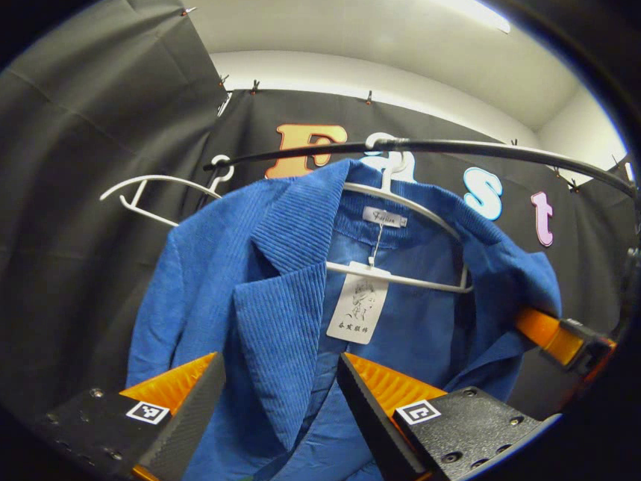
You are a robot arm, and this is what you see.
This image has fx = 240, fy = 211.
Query: Determine whether pixel <132, 290> is positioned farther from the camera than pixel <114, 175>.
a. No b. Yes
Result: b
Query: Is it more than 5.9 in from the camera to pixel <357, 199>?
a. Yes b. No
Result: a
Query: Estimate the distance from the camera to pixel <180, 166>.
a. 113.7 in b. 57.3 in c. 225.7 in d. 28.8 in
Result: d
Query: Camera distance of pixel <191, 190>?
a. 14.8 in b. 31.2 in
Result: b
Query: What depth would a depth sensor at the camera report for pixel <101, 358>?
a. 34.2 in b. 16.1 in c. 72.5 in
Result: b
